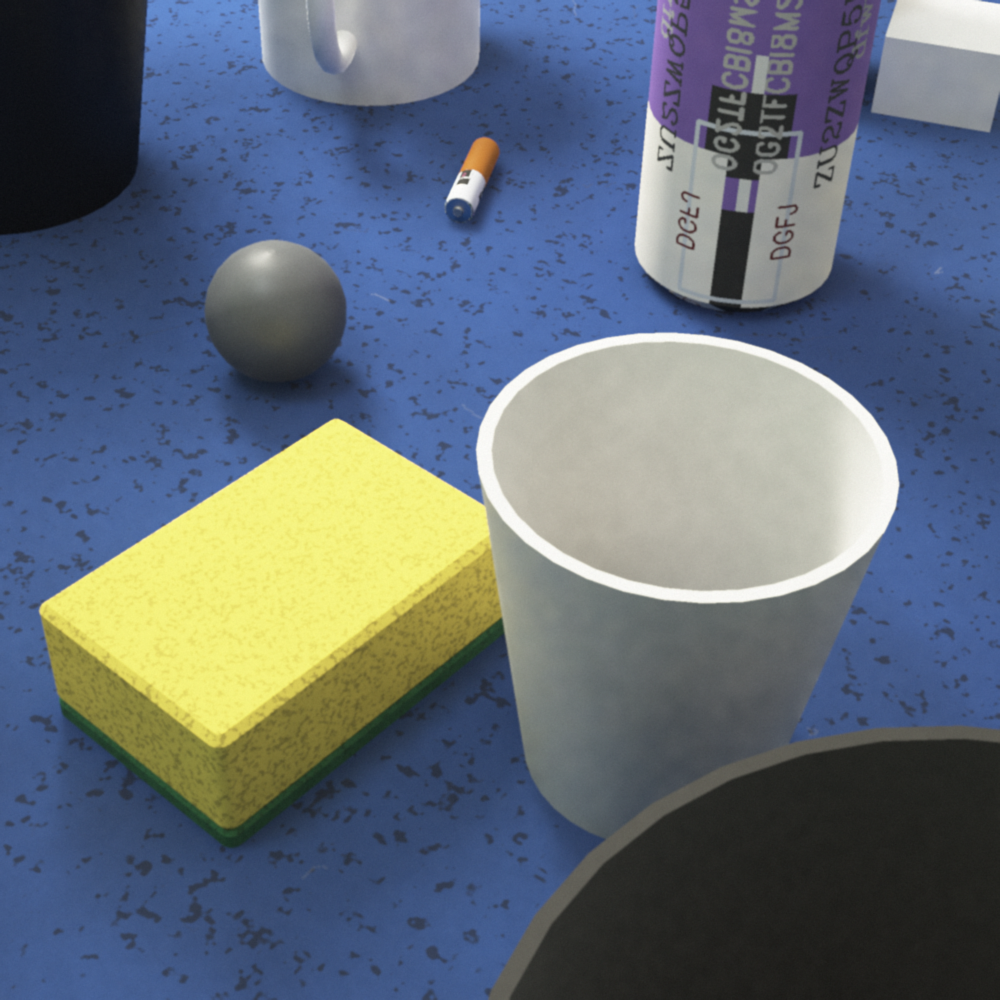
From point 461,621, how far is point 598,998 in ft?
0.45

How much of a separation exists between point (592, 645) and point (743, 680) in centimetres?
3.2

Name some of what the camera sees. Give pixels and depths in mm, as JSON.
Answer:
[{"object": "sponge", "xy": [276, 627], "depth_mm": 383}, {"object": "battery", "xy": [472, 180], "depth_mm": 591}]

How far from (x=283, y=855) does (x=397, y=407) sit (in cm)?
16.8

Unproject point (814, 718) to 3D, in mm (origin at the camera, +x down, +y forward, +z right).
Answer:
(55, 417, 79)

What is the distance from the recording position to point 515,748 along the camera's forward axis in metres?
0.41

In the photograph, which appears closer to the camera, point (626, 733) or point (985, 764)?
point (985, 764)

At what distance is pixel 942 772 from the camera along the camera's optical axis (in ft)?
0.96

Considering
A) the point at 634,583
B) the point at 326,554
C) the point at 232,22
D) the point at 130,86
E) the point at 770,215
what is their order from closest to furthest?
the point at 634,583, the point at 326,554, the point at 770,215, the point at 130,86, the point at 232,22

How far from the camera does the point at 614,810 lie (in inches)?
14.83

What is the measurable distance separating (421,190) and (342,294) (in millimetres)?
114

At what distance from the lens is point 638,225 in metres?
0.56

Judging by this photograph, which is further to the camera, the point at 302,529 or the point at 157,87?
the point at 157,87

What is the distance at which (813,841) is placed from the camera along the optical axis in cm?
30.1

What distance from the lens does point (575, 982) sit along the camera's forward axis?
0.28m

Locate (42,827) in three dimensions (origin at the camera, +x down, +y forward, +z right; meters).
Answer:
(0.076, 0.386, -0.106)

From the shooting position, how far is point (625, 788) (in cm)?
36.9

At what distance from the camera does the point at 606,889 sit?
272 millimetres
